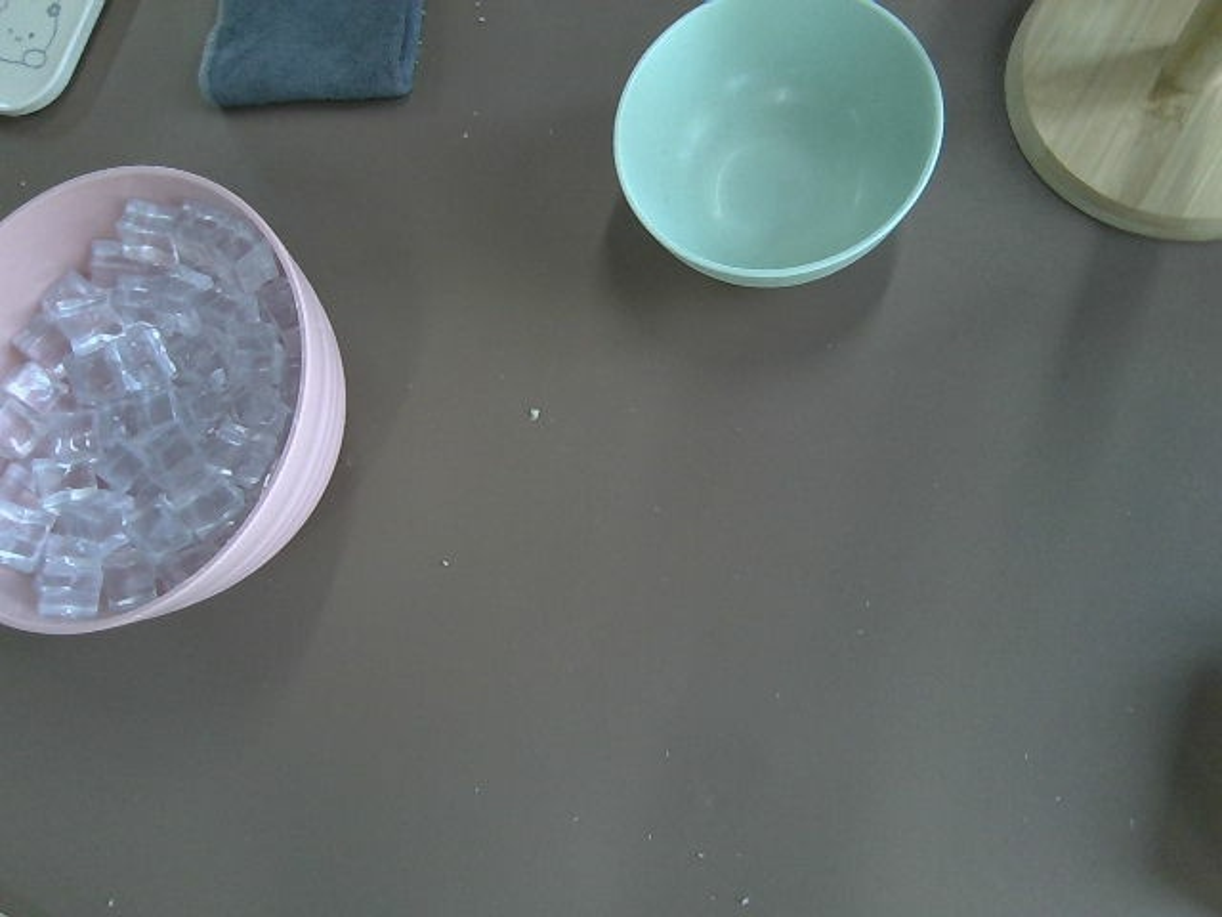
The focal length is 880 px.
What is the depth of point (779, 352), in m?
0.406
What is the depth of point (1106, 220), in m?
0.386
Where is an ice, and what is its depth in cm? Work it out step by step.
Position in the image: (23, 524)
Edges: (10, 566), (28, 506)
Span in pixels = √((28 - 10)² + (566 - 506)²) = 63 px
Physical span ≈ 2.8 cm
Depth = focal length × physical span / span in pixels = 880 × 2.8 / 63 = 39.1 cm
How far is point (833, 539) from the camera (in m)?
0.384
